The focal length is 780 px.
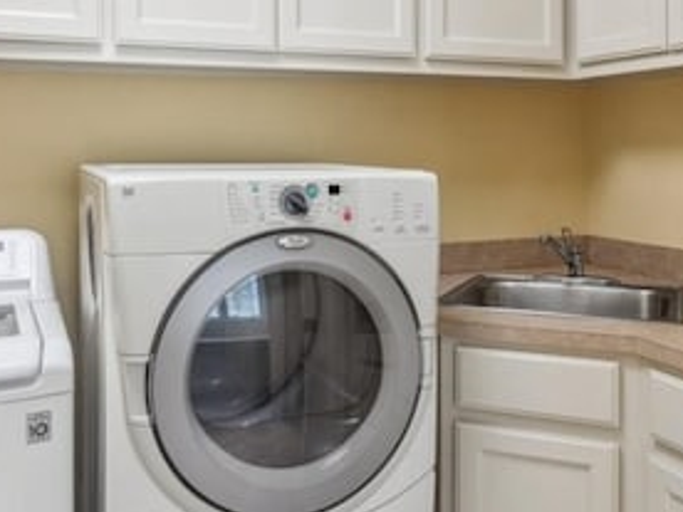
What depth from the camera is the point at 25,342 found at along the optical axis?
135cm

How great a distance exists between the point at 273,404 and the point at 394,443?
0.26m

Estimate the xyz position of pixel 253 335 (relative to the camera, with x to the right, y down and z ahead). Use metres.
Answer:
(-0.17, 0.15, 1.59)

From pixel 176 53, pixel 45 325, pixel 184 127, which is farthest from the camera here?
pixel 184 127

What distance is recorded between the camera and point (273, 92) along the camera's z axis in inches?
86.0

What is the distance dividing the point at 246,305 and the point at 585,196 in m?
1.47

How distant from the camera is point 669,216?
227cm

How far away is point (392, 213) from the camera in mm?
1594

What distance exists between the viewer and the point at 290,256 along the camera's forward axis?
153 centimetres

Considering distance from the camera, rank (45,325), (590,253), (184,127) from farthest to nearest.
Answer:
(590,253) → (184,127) → (45,325)

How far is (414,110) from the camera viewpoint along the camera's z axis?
7.72 feet

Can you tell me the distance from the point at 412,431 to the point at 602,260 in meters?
1.13

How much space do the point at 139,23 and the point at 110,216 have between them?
51cm

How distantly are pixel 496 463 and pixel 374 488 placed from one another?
0.31 metres

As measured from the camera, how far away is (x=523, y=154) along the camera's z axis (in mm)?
2501

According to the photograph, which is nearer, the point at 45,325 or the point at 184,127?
the point at 45,325

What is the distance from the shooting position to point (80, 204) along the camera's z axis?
1.99 metres

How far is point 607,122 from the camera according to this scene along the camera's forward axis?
2476mm

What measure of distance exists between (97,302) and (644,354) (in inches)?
43.6

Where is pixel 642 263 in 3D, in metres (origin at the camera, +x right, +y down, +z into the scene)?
(0.92, 0.02, 2.37)

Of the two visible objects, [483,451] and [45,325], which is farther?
[483,451]

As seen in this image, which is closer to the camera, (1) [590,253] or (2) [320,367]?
(2) [320,367]

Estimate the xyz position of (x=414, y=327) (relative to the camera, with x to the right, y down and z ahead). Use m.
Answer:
(0.15, 0.14, 1.65)
